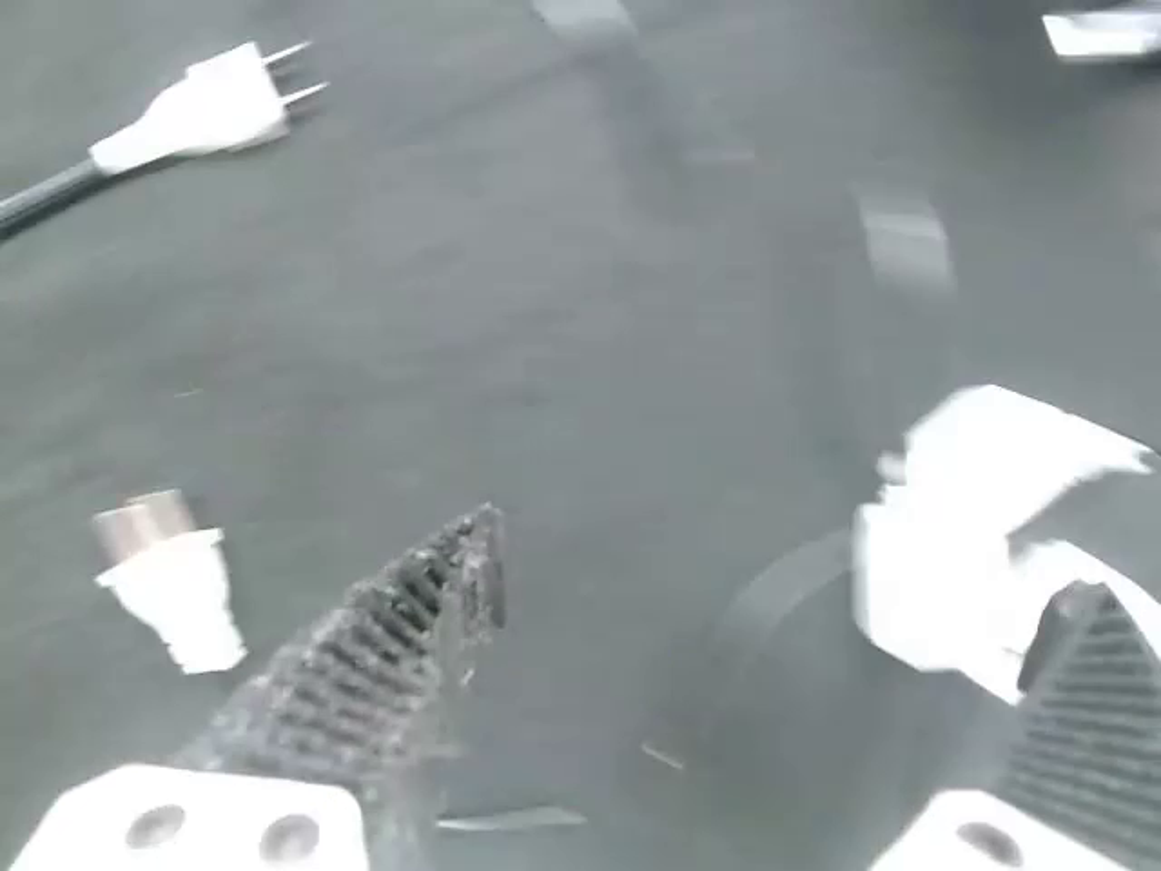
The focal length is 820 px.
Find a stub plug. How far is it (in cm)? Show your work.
Position in the image: (173, 590)
Opposite edges: (145, 493), (183, 673)
Size in the image = √((183 − 145)² + (673 − 493)²) = 184 px
Real size ≈ 5.5 cm
Depth = focal length × real size ÷ size in the image = 820 × 5.5 ÷ 184 = 24.5 cm
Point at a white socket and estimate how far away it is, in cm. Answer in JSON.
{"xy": [980, 545], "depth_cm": 30.6}
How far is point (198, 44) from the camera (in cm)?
26.5
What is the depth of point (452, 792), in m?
0.263
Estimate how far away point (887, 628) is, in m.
0.296
